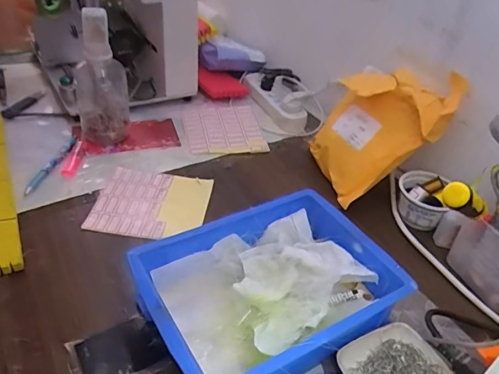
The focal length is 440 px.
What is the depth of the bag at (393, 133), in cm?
65.2
